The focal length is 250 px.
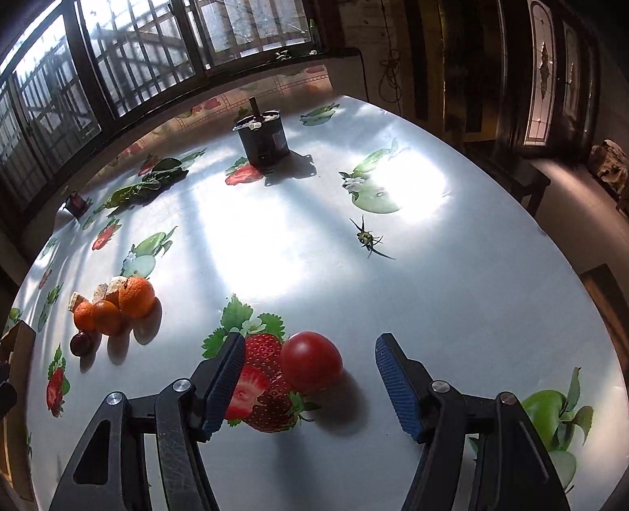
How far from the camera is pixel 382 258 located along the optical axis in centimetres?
16.5

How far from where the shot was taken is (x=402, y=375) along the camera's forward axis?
8.2 centimetres

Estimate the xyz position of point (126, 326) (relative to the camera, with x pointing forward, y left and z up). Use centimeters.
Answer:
(16.7, 16.7, -6.0)

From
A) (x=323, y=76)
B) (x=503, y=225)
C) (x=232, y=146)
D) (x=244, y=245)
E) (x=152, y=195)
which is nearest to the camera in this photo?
(x=503, y=225)

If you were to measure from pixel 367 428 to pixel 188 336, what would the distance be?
0.426ft

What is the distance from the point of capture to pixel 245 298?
0.164 metres

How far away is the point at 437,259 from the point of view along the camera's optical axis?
149mm

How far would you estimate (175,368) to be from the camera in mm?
135

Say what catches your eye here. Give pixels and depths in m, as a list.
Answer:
- red tomato [311,366]: 0.103 m

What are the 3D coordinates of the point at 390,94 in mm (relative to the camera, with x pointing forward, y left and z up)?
(1076, -407, 866)

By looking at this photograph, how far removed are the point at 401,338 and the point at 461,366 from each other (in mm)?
38

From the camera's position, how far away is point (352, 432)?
0.097 meters

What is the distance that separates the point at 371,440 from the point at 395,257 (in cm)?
11.5

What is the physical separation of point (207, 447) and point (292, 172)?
26.8cm

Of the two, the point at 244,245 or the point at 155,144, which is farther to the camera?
the point at 155,144

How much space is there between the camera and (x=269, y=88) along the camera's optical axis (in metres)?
0.458

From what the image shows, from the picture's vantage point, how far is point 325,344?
11.0 cm

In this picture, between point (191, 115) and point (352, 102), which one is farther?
point (191, 115)
